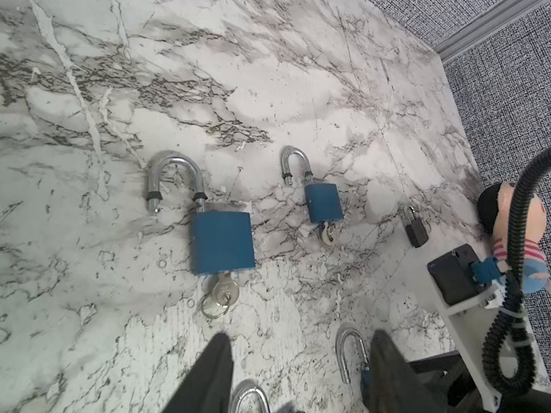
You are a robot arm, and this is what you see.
Which is at a greater distance from the camera, the blue lock @ column 322, row 199 or the blue block @ column 222, row 247? Reply in plain English. The blue lock is the more distant one.
will need to grip the blue block @ column 222, row 247, how wide is it
Reply in plain English. Maybe 4.4cm.
